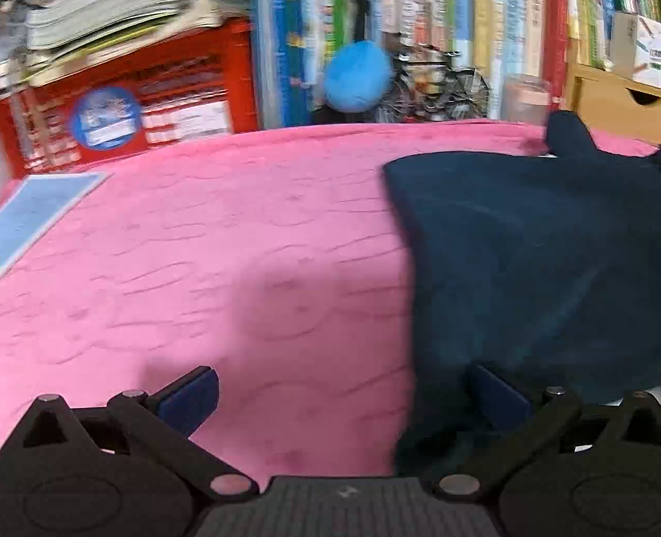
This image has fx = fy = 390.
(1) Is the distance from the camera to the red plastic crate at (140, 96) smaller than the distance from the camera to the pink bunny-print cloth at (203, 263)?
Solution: no
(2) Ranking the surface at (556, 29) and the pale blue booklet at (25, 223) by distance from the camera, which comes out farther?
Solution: the surface at (556, 29)
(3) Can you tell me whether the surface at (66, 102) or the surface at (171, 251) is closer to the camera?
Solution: the surface at (171, 251)
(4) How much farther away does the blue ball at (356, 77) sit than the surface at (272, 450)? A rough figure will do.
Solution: 23 cm
